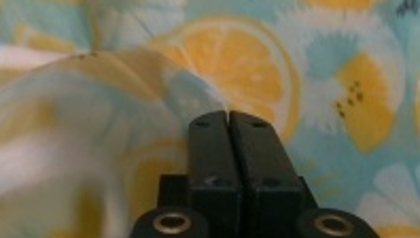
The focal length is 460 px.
Looking at this photo, what's the depth of point (287, 185)? Close to 7.9 cm.
Estimate the distance from the camera to point (382, 15). 15.6 cm, roughly.
please estimate depth for point (141, 20) It's roughly 15.8 cm from the lens.
Is point (162, 222) more distant from the camera than 14 cm? Write 1 for yes and 0 for no. 0
How far do you reckon point (141, 20) is from point (287, 185)? Roughly 9.8 cm in a straight line.
Quick one: depth of point (391, 62)? Around 14.9 cm.
Compute the depth of point (204, 139) in camera coordinates. Somewhere near 9.5 cm.
From the camera, how far is point (393, 96)? Point (393, 96) sits about 14.4 cm away.
